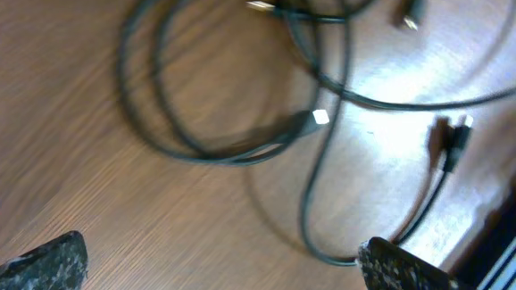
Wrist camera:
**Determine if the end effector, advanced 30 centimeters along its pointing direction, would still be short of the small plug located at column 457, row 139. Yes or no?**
no

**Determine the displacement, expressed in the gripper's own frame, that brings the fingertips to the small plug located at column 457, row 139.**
right: 20.1 centimeters, down: 3.3 centimeters, forward: 16.2 centimeters

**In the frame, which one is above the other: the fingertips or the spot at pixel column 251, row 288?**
the fingertips

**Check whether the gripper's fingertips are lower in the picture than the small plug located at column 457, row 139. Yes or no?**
yes

